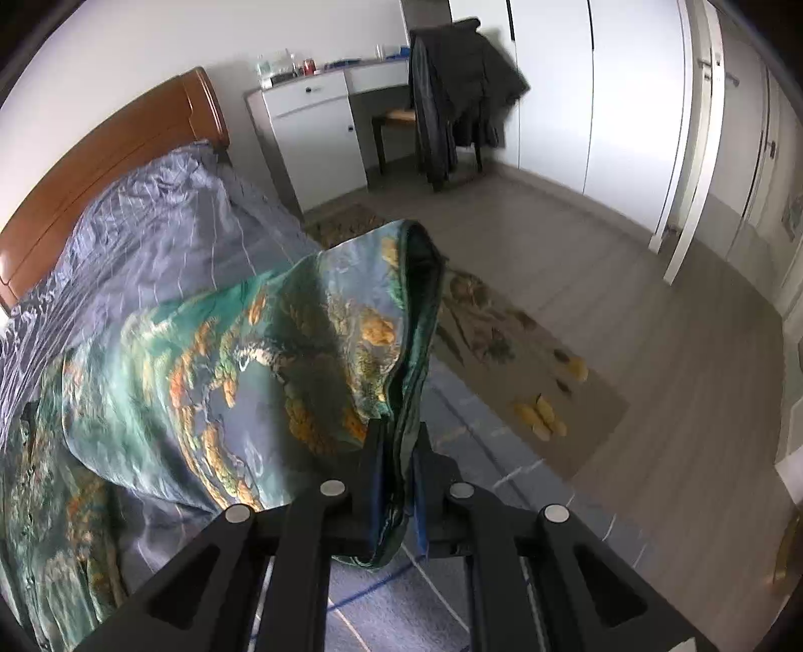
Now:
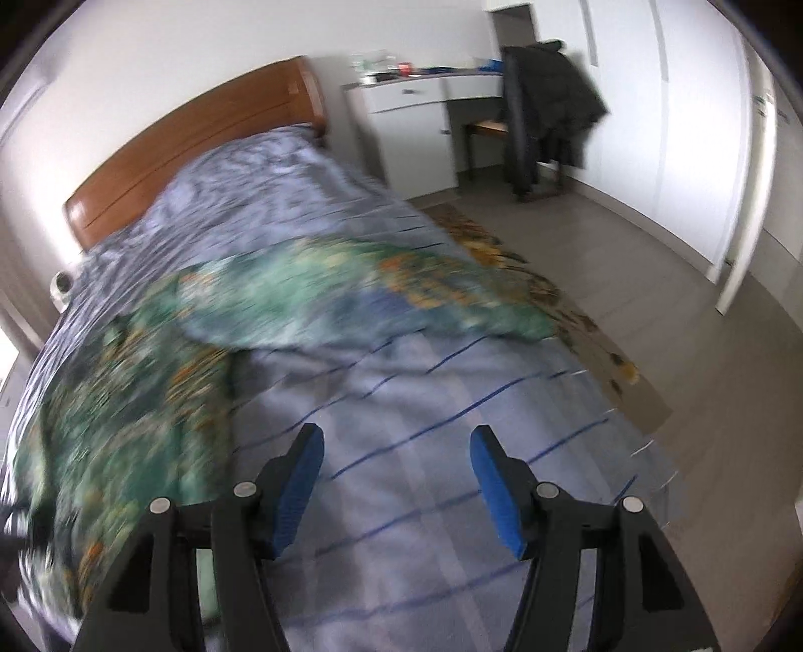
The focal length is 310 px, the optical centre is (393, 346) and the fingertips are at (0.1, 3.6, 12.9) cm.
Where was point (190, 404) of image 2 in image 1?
[84, 551]
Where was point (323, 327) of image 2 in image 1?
[170, 483]
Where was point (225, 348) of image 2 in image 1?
[101, 477]
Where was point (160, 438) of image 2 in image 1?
[74, 584]
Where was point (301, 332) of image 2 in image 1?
[153, 486]
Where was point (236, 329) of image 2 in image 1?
[103, 463]
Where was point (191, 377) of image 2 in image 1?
[80, 512]
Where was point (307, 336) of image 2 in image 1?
[159, 493]
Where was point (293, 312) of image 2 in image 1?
[141, 454]
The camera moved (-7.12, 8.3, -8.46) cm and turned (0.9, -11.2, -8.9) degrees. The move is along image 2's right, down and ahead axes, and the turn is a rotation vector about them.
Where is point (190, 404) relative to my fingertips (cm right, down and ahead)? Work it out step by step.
Match in image 1: (84, 551)
Lens distortion: too large to triangulate
Estimated depth: about 24.2 cm
Right of the camera: about -19.1 cm
Down from the camera: about 5.4 cm
Offset = (right, down, depth) - fingertips = (-19.1, 5.4, 24.2) - (0.1, 3.6, 12.9) = (-19.2, 1.8, 11.3) cm
Between the fingers? no
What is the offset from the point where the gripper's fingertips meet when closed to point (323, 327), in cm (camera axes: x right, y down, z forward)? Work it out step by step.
Match in image 1: (170, 483)
Lens distortion: too large to triangulate
Estimated depth: about 27.8 cm
Right of the camera: about -6.4 cm
Down from the camera: about -1.8 cm
Offset = (right, down, depth) - fingertips = (-6.4, -1.8, 27.8) - (0.1, 3.6, 12.9) = (-6.5, -5.4, 14.9) cm
Between the fingers? no
